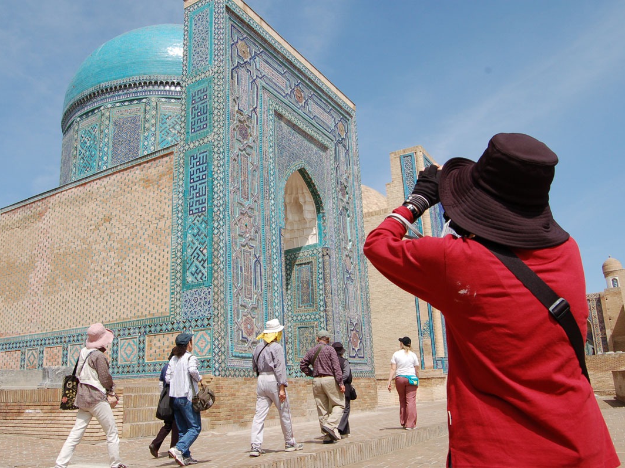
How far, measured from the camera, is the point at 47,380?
10046 millimetres

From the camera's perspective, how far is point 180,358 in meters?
5.67

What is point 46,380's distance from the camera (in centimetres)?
1007

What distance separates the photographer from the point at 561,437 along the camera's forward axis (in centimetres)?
141

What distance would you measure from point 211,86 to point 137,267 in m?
3.44

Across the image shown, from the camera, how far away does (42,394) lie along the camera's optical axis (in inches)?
309

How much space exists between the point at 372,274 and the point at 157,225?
461 inches

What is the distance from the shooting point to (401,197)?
20.6 m

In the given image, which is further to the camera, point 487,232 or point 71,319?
point 71,319

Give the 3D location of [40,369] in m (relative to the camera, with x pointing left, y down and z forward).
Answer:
(4.78, 2.39, 10.28)

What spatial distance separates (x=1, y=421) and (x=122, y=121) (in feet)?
29.8

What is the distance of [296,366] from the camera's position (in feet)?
40.0

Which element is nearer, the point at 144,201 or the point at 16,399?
the point at 16,399

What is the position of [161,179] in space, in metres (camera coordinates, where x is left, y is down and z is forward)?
(2.73, -0.99, 10.61)

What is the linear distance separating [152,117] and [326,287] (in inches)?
272

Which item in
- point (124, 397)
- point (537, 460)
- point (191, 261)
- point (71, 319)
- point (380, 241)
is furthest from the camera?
point (71, 319)

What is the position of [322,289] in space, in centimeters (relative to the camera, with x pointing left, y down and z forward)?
(-20, 117, 1241)

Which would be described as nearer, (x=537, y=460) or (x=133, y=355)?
(x=537, y=460)

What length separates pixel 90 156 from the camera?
1561 centimetres

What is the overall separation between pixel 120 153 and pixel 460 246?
584 inches

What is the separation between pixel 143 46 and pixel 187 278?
9746mm

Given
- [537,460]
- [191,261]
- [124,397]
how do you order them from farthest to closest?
[191,261] > [124,397] > [537,460]

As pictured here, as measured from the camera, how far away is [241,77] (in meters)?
10.7
